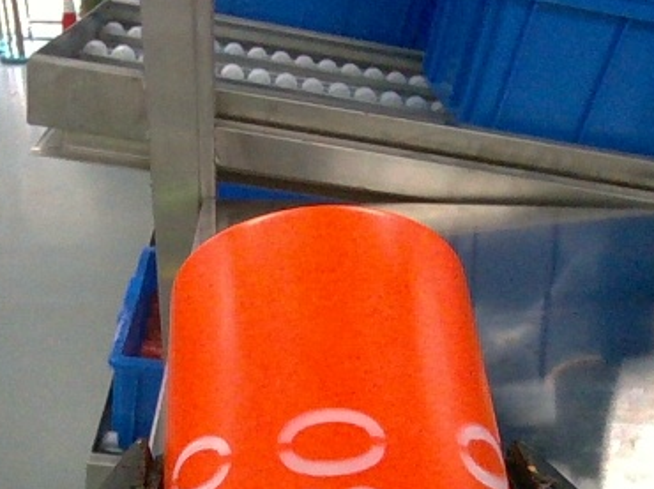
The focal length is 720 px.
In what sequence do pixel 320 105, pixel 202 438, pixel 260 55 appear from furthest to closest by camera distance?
pixel 260 55 → pixel 320 105 → pixel 202 438

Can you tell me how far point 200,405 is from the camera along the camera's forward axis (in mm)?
84

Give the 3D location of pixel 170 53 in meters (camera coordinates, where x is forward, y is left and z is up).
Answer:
(0.674, 0.148, 0.178)

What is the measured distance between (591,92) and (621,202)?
0.431 feet

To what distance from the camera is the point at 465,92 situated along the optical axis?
2.822 ft

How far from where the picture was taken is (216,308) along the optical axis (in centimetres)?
9.0

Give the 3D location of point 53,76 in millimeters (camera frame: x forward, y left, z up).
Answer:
(720, 278, 171)

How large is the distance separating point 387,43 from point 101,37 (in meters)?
0.484

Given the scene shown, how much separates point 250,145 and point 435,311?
66.3 centimetres

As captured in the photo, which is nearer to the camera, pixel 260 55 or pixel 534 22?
pixel 534 22

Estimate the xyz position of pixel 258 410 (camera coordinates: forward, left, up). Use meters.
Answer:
(0.079, 0.008, -0.019)

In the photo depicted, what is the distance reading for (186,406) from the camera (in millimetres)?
85

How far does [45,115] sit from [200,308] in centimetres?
71.5

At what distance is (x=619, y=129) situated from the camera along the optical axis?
854mm

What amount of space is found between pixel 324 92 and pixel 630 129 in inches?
15.12

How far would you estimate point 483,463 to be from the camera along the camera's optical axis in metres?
0.081

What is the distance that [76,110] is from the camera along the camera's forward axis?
737mm

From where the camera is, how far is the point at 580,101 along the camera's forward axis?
2.754ft

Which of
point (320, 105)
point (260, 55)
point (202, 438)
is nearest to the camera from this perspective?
point (202, 438)

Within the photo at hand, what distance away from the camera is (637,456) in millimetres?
418

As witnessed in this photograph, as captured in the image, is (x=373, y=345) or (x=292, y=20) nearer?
(x=373, y=345)

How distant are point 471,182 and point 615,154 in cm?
17.2
